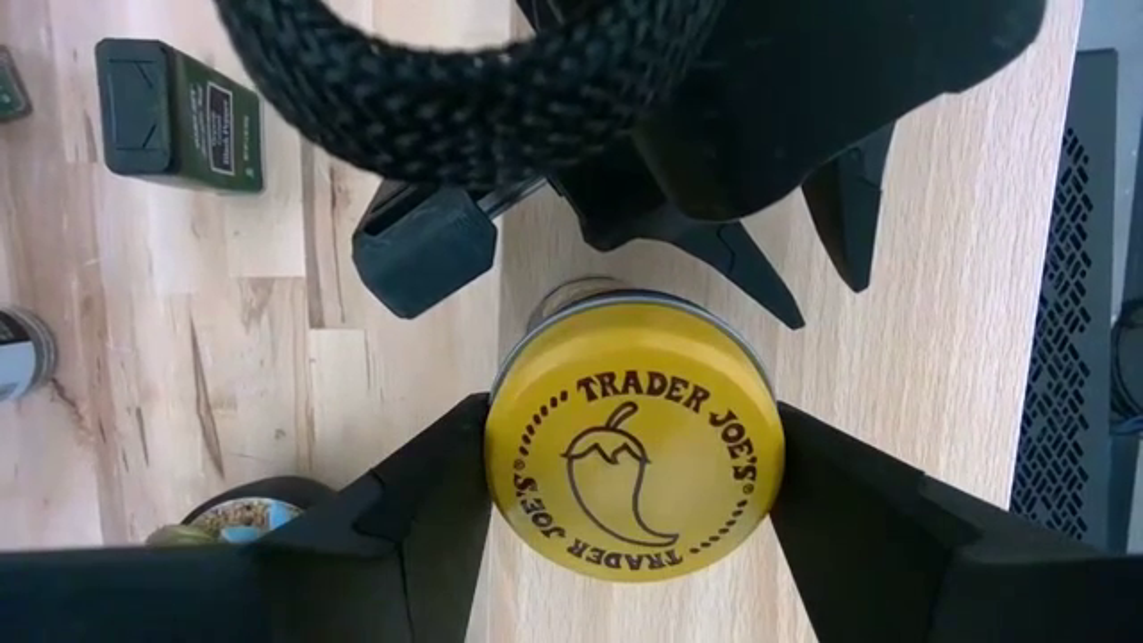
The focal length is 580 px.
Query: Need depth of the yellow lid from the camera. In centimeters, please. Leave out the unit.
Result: 9
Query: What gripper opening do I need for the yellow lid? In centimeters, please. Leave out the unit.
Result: 5
